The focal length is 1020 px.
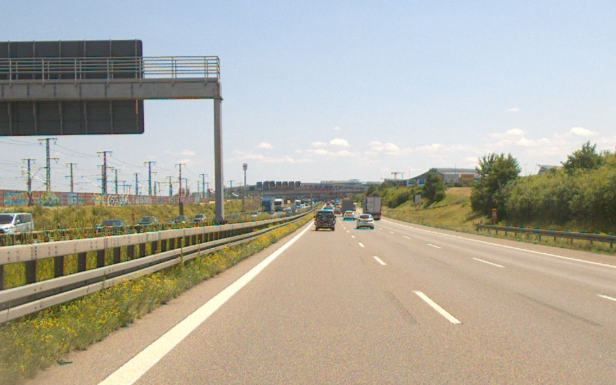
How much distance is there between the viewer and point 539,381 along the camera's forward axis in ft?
31.9

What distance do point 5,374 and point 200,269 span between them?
16.0 m

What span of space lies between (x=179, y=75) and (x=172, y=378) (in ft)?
131

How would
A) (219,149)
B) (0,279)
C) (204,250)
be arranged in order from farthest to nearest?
(219,149), (204,250), (0,279)

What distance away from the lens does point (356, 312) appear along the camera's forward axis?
54.9 feet

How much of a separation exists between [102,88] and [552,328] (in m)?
36.5

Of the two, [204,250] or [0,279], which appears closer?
[0,279]

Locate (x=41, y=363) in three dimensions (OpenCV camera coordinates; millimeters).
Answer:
(-2521, 1542, 9701)

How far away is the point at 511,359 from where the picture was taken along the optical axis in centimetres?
1121

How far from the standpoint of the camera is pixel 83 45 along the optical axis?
4918cm

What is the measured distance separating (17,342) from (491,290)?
13652 millimetres

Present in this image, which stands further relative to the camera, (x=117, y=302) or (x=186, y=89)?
(x=186, y=89)

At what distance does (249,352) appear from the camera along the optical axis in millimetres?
11538

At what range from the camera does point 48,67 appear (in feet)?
157

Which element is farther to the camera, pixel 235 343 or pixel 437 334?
pixel 437 334

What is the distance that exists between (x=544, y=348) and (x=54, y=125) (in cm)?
4032

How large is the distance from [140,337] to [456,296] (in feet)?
28.2

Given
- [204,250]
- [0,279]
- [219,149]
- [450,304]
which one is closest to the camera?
[0,279]

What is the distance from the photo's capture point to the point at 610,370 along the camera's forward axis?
10447 millimetres

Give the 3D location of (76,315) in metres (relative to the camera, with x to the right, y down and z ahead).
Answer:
(-2.86, 1.45, 12.68)

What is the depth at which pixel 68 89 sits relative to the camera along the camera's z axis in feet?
157

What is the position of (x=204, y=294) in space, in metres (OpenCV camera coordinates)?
(-2.03, 1.91, 20.14)

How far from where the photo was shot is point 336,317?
15815 mm
